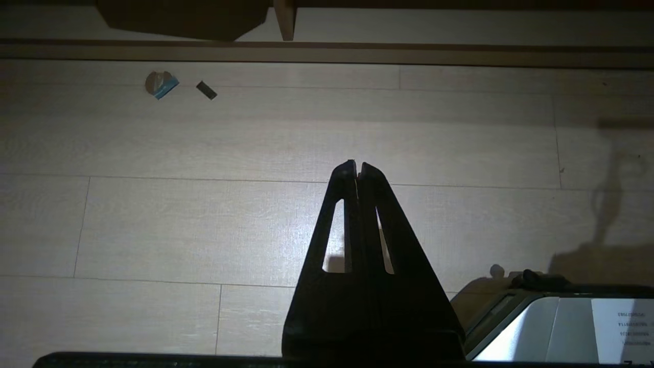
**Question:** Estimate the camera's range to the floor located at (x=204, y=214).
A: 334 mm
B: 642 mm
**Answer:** B

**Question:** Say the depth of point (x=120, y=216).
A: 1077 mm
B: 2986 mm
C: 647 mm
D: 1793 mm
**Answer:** C

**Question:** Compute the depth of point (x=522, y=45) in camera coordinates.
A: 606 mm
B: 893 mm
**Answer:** A

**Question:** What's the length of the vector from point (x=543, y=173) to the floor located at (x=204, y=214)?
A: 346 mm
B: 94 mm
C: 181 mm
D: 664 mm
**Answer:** D

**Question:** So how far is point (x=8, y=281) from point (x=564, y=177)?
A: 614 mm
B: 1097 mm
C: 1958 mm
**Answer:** B

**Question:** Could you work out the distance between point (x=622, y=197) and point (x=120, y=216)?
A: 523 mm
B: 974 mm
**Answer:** B

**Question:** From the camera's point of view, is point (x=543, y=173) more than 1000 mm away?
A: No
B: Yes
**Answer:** A

